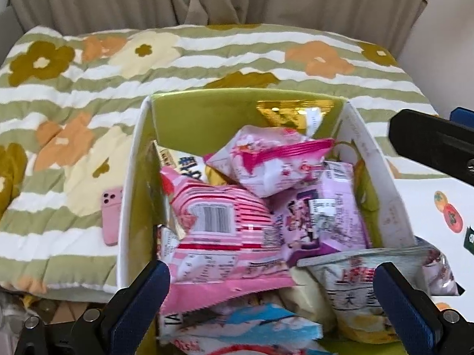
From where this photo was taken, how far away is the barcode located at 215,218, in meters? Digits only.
0.171

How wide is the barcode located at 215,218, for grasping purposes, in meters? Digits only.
0.026

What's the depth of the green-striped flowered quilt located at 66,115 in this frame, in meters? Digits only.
0.573

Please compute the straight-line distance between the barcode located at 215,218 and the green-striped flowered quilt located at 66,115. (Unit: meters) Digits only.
0.793

